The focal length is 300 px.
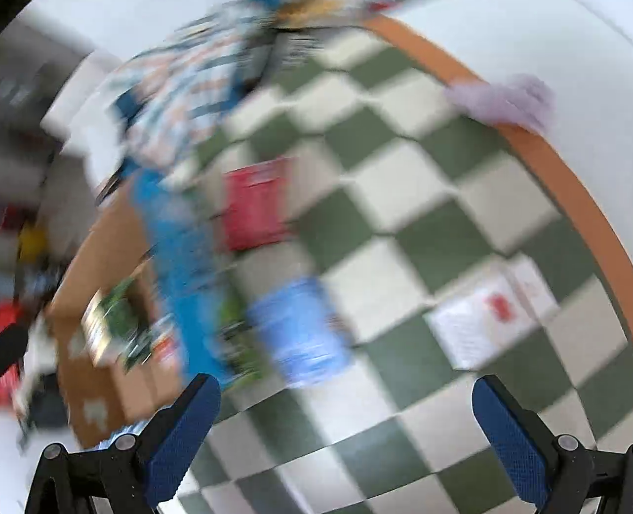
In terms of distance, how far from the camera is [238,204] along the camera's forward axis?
320 mm

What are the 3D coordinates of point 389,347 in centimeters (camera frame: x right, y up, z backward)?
(6.7, -8.3, -26.4)

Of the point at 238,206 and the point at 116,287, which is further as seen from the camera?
the point at 116,287

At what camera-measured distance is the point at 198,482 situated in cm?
33.1

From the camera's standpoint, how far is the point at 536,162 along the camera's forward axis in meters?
0.235

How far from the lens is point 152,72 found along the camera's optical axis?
787 mm

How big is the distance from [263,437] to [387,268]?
234 mm

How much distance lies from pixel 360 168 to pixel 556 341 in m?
0.257

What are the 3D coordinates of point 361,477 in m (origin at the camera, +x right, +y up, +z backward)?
(0.042, -0.225, -0.250)

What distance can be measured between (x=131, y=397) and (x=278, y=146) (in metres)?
0.445

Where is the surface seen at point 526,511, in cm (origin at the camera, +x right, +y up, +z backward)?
(21.3, -25.8, -17.2)

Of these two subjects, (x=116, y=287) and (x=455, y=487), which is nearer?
(x=455, y=487)

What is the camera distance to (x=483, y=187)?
9.98 inches

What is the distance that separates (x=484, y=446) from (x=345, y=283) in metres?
0.212

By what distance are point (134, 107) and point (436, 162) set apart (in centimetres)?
98.9

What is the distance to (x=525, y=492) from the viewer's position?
0.049m

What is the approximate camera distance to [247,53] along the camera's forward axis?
74.4cm

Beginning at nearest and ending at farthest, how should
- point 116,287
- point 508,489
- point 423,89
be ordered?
point 508,489 → point 423,89 → point 116,287

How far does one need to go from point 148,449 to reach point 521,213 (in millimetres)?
308

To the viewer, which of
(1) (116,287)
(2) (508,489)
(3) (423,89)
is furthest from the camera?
(1) (116,287)

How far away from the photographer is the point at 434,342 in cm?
24.9

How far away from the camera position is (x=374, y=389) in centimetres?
26.3

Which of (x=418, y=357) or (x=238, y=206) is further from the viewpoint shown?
(x=238, y=206)
